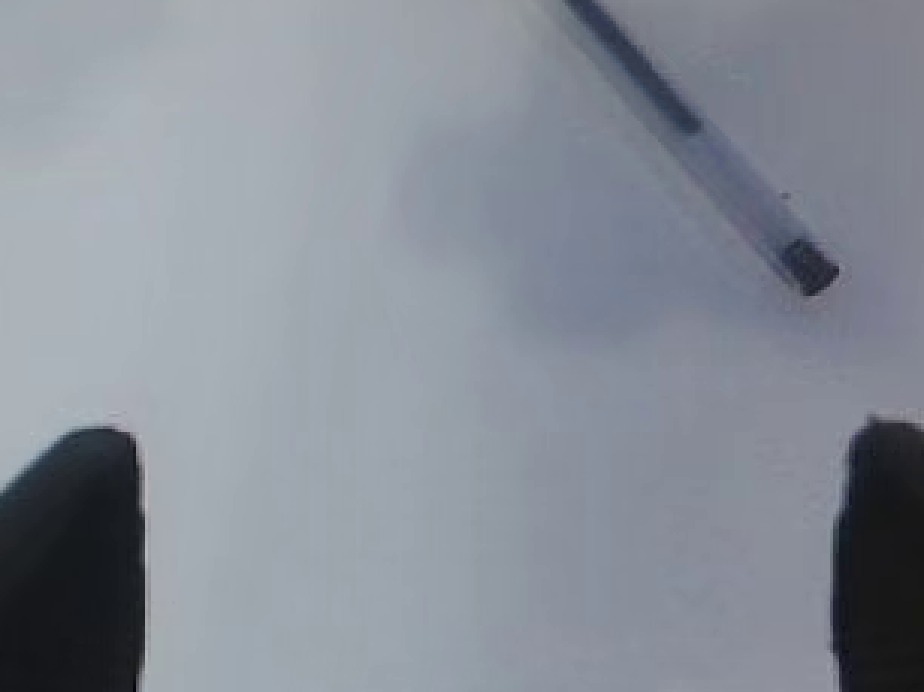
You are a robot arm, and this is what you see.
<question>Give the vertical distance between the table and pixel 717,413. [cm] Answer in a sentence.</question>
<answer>It's 0.0 centimetres up.</answer>
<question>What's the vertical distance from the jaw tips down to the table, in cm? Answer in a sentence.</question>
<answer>I'd estimate 14.3 centimetres.</answer>
